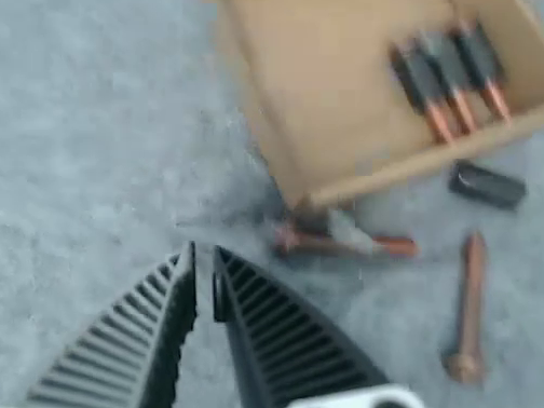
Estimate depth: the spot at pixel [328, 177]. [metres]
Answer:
Around 0.254m.
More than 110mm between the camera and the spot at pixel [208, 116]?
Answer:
Yes.
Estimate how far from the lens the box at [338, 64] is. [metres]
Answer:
Around 0.276m.
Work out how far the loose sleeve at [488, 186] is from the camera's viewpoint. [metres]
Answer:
Around 0.255m.
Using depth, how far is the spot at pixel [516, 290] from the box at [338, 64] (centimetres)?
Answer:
Around 14.9cm.
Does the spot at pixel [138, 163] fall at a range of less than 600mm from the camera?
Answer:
Yes.
